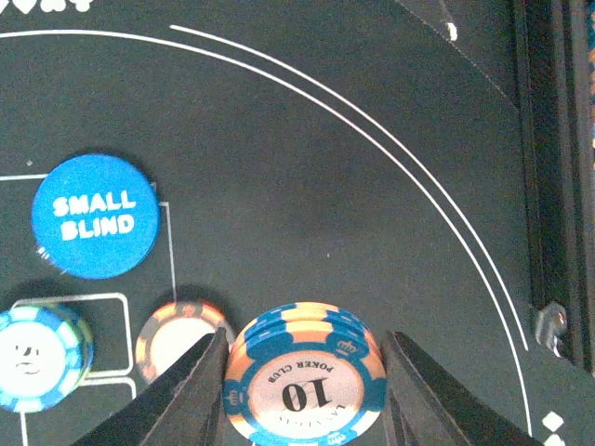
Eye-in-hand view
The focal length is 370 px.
- What depth does the camera see the teal chip at (37, 357) at? Tell me briefly.
- 135 mm or so.
- Please give distance of the teal chip at (37, 357) from the red-white chip at (172, 333). Tell me briefly.
- My estimate is 50 mm.
- Camera-to-spot at (350, 221) range? Tell me briefly.
- Around 150 mm.
- Taking depth into account, what's the distance between the spot at (88, 422) and the spot at (235, 229)? Tell me briefly.
- It's about 100 mm.
- If I'm looking through this camera, how far away is the red-white chip at (172, 333)? Tell me briefly.
- Depth: 142 mm.
- Checking: how far is the spot at (350, 221) from the spot at (416, 273)? Tell me briefly.
- Around 36 mm.
